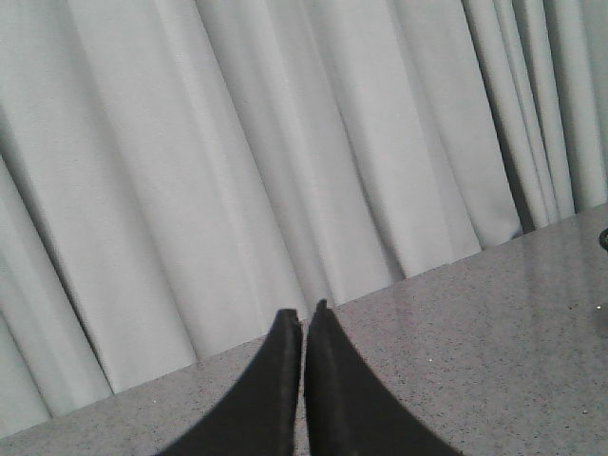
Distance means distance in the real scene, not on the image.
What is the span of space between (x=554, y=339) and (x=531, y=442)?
5.49 inches

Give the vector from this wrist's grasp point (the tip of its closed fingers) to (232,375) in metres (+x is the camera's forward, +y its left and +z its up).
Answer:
(0.424, 0.083, -0.158)

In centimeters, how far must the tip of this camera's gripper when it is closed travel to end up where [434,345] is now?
41.9

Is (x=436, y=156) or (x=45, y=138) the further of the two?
(x=436, y=156)

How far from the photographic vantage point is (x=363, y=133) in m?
0.643

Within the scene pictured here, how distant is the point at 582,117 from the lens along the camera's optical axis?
2.469 ft

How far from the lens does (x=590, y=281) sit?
21.38 inches

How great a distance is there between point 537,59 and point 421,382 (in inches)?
21.08

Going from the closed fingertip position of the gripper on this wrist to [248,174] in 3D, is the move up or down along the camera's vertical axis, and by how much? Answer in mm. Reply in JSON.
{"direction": "up", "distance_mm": 76}

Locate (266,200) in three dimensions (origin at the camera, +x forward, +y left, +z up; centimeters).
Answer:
(60.0, 4.9, 1.0)

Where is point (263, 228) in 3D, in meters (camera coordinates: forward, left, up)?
(0.595, 0.052, -0.025)

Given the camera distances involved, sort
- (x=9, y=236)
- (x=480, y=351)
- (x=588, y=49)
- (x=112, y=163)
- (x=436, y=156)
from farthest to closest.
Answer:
1. (x=588, y=49)
2. (x=436, y=156)
3. (x=112, y=163)
4. (x=9, y=236)
5. (x=480, y=351)

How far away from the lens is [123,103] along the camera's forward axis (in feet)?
1.886

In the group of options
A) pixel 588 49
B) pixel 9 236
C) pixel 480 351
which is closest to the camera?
pixel 480 351

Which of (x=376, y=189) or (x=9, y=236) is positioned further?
(x=376, y=189)

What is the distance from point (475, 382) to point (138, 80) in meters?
0.498

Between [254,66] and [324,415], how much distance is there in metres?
0.569

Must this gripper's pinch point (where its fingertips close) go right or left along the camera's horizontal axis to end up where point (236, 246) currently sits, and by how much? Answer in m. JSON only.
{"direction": "left", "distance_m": 0.086}

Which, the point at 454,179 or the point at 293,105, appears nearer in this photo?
the point at 293,105

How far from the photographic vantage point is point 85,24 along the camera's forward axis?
0.547 meters

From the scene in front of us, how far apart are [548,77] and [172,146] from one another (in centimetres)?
57.1

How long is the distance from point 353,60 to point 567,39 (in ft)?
1.187

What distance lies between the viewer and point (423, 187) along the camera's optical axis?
2.157ft

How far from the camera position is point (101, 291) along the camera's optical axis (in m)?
0.549

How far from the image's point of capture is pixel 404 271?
0.684 m

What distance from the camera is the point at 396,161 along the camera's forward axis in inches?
25.43

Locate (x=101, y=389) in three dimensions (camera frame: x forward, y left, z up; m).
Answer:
(0.564, 0.243, -0.216)
